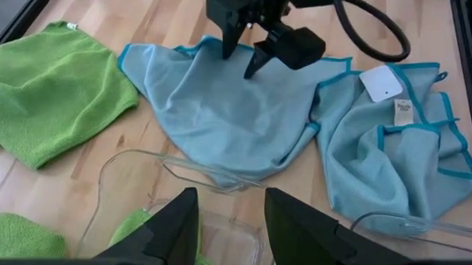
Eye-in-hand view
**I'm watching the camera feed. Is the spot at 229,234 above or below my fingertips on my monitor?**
Below

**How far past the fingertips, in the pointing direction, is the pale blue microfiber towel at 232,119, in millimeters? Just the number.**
272

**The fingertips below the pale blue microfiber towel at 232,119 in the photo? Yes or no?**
Yes

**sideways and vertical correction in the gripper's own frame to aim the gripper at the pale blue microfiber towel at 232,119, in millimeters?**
right by 23, then down by 35

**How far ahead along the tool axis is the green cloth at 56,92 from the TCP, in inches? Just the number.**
12.9

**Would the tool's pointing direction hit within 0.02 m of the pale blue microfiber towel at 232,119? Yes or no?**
No

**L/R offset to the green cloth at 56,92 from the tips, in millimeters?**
left by 234

